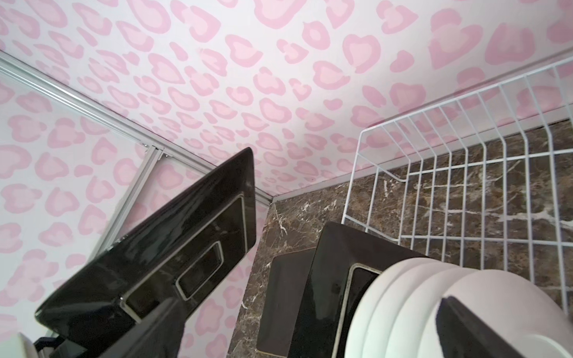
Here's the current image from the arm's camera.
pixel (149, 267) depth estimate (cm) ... 23.7
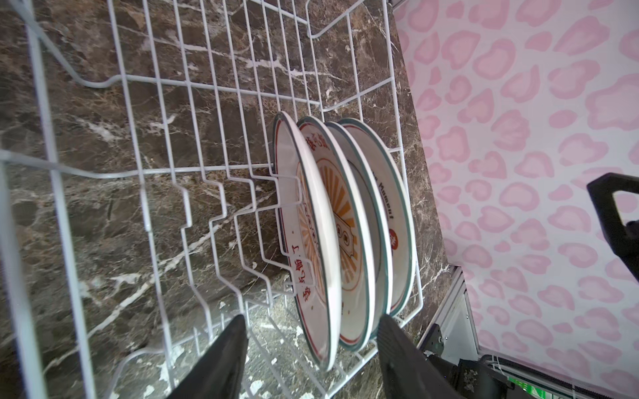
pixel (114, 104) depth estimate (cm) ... 20.5
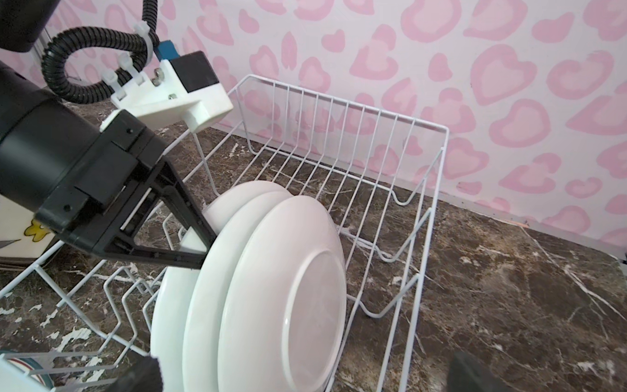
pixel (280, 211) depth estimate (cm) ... 24.2
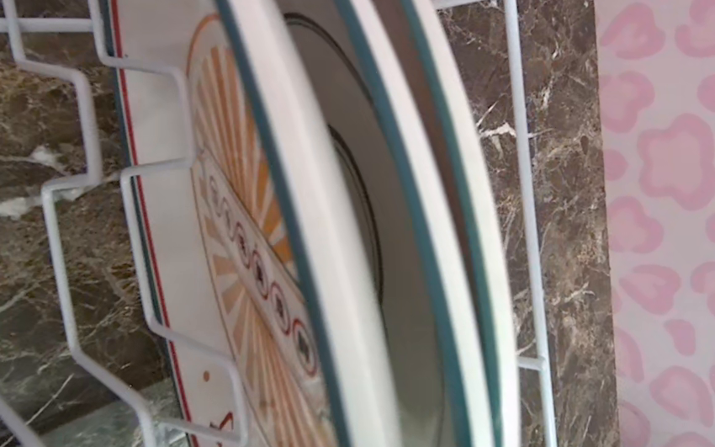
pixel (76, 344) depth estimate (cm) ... 22.4
